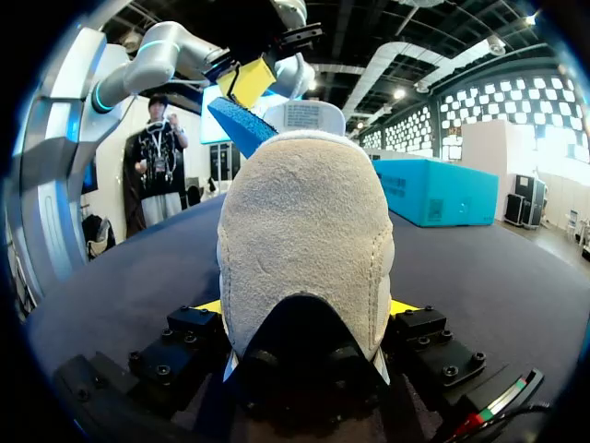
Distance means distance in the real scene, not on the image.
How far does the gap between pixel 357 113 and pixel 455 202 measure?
7252 mm

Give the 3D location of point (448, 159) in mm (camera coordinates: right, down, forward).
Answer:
(4083, -1966, 4307)

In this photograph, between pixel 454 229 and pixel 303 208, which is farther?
pixel 454 229

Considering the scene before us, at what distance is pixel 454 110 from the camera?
358.7cm

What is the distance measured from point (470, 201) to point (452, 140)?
5.76 m

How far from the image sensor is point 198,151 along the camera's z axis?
3.86 meters

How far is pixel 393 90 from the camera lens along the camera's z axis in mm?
4321

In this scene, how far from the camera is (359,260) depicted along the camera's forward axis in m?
0.06

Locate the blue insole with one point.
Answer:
(234, 124)

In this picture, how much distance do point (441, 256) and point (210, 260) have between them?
12.73 inches

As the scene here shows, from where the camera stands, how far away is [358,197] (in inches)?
2.52

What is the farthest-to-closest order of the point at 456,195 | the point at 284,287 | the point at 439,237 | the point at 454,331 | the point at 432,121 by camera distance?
the point at 432,121
the point at 456,195
the point at 439,237
the point at 454,331
the point at 284,287

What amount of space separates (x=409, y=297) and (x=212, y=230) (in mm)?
352

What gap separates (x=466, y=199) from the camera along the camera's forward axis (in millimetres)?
340

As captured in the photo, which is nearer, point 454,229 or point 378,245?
point 378,245

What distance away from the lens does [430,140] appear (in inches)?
186.66

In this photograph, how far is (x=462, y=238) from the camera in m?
0.29

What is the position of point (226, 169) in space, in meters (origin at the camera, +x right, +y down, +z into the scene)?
(-1.984, -1.398, 4.284)
